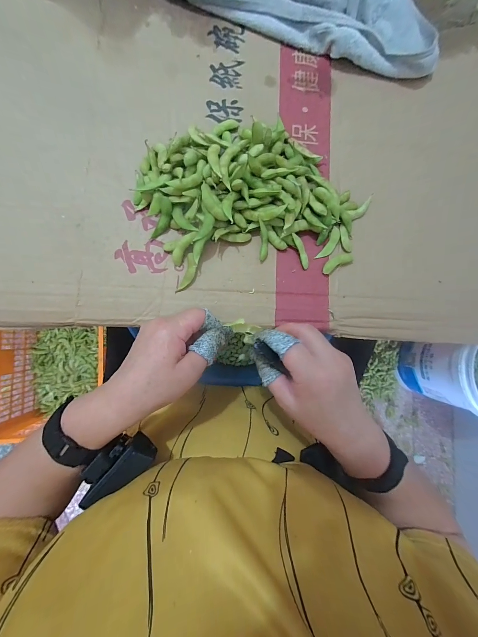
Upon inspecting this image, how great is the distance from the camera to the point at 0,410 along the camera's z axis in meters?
0.809

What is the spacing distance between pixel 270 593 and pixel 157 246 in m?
0.311

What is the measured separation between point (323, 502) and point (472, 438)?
122.0 cm

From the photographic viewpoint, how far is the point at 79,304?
27.7 cm

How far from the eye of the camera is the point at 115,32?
1.003 feet

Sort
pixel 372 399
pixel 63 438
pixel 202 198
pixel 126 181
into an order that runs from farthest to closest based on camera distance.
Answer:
pixel 372 399 > pixel 126 181 > pixel 202 198 > pixel 63 438

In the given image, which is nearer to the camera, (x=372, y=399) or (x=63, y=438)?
(x=63, y=438)

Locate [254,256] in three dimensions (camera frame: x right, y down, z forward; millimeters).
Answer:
(19, -73, 301)

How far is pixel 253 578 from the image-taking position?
165mm

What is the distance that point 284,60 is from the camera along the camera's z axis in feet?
1.059

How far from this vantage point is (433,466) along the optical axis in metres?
1.070

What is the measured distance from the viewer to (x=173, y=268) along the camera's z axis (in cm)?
29.3

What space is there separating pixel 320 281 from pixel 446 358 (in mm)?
799

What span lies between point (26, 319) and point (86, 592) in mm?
252

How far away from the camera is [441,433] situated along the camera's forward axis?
3.565ft

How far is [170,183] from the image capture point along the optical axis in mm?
273

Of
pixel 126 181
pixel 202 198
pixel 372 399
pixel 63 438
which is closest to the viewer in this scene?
pixel 63 438

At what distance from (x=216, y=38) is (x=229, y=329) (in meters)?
0.366

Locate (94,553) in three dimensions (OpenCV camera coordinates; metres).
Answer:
(-0.097, 0.158, 0.171)

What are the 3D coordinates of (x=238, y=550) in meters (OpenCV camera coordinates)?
(0.000, 0.162, 0.177)

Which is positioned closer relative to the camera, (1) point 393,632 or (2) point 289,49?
(1) point 393,632

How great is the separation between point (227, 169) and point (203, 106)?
110mm
